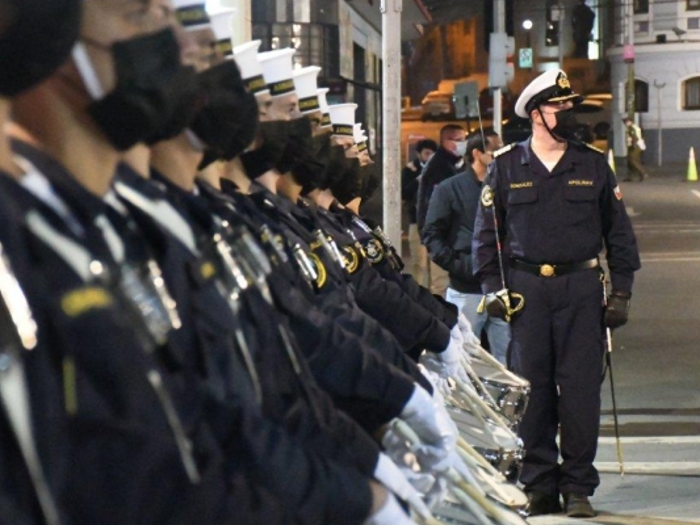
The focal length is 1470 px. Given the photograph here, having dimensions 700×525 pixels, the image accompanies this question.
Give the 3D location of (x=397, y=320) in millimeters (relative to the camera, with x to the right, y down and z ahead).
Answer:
(179, 222, 5590)

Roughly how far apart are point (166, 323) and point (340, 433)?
2.62ft

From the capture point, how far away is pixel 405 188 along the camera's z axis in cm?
1917

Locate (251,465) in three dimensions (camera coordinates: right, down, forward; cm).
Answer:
(-17, 34, 247)

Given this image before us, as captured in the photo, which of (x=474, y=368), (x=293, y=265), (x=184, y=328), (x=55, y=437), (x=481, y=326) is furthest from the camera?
(x=481, y=326)

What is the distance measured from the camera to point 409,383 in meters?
3.68

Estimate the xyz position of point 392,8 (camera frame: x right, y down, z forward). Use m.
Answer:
(0.33, -1.98, 11.49)

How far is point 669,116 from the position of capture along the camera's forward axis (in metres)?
59.3

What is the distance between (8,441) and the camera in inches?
63.7

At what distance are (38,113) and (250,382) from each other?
2.00ft

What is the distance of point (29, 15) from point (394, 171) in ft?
31.1

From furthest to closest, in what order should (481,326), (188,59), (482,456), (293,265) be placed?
(481,326), (482,456), (293,265), (188,59)

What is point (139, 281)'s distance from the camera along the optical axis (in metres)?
2.25

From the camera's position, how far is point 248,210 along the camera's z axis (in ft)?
12.9

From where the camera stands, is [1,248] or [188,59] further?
[188,59]

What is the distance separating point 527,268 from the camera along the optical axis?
7671 millimetres

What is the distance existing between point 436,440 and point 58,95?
1620 millimetres

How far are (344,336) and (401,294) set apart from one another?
83.6 inches

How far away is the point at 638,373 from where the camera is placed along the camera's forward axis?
12.5 m

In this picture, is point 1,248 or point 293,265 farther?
point 293,265

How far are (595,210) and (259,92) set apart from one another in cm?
353

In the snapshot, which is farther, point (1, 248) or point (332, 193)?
point (332, 193)

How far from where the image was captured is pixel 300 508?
2502mm
